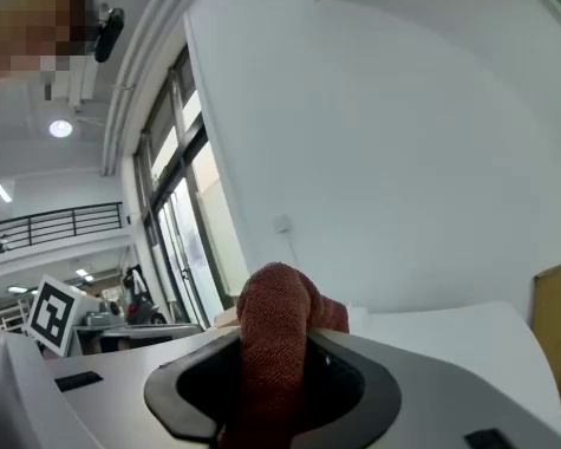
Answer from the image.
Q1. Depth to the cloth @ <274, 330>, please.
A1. Approx. 7.4 cm.

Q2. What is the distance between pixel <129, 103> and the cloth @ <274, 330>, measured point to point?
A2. Approx. 467.7 cm.

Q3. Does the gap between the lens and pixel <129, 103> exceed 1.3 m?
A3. Yes.

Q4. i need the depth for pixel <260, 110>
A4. Approx. 92.5 cm.

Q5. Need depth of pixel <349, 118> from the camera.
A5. Approx. 67.0 cm.

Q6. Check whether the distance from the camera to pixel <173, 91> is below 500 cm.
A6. Yes.

